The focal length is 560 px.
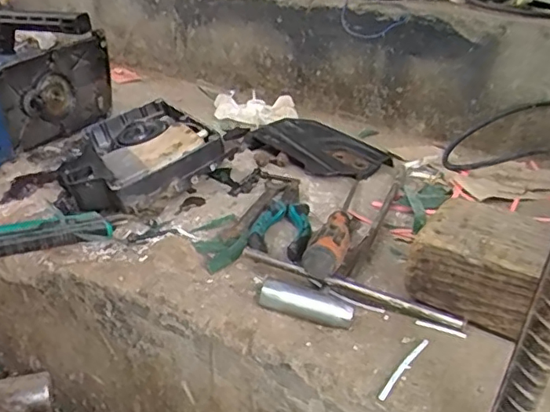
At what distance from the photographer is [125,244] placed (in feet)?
1.751

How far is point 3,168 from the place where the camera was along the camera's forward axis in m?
0.676

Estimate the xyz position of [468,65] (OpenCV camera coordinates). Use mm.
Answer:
(267, -195, 776)

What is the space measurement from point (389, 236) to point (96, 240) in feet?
0.934

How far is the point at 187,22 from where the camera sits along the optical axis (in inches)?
41.44

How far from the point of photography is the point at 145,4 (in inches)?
43.19

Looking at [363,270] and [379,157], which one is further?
[379,157]

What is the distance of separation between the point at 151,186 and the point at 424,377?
0.328 meters

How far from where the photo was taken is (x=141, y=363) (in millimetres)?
478

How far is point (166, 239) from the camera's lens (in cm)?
53.5

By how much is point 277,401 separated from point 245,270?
12.2 cm

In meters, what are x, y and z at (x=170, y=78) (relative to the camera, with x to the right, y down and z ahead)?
(-0.205, -0.250, 1.096)

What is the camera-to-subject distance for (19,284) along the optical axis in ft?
1.792

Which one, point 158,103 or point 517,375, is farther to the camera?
point 158,103

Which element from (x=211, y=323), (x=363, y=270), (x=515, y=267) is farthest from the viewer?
(x=363, y=270)

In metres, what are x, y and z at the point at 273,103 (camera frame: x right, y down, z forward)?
(-0.003, -0.176, 0.959)

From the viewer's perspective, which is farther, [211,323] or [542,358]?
[211,323]

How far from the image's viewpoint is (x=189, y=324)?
1.410 ft

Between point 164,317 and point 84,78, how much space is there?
0.518 meters

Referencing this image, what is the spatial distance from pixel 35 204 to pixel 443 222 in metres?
0.439

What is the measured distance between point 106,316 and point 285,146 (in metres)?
0.335

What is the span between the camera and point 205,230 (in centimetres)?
55.6

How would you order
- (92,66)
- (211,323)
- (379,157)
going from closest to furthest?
1. (211,323)
2. (379,157)
3. (92,66)
